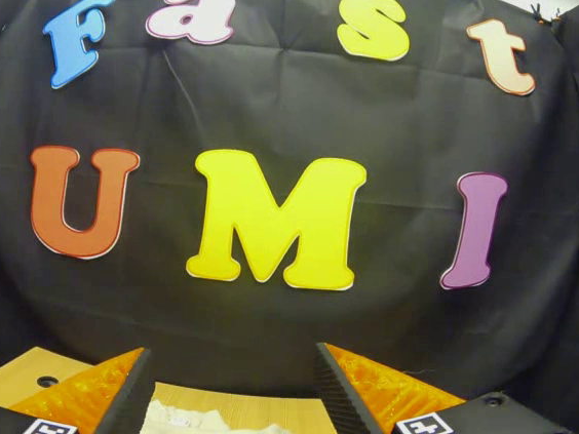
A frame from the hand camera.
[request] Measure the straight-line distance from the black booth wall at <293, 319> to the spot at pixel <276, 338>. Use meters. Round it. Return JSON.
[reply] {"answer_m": 0.06}
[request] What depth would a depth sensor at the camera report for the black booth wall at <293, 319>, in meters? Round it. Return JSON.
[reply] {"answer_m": 0.69}
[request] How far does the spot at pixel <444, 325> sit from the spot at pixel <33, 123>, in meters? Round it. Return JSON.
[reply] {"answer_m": 1.20}
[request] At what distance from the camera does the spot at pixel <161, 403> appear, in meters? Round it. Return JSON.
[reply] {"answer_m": 0.59}
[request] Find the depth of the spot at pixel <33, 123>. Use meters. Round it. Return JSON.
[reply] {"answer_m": 0.61}
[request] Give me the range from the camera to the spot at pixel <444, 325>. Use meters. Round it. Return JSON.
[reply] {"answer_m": 0.72}
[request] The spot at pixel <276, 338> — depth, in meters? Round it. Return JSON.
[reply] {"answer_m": 0.70}
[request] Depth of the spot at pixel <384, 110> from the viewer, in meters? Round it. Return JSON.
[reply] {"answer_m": 0.68}
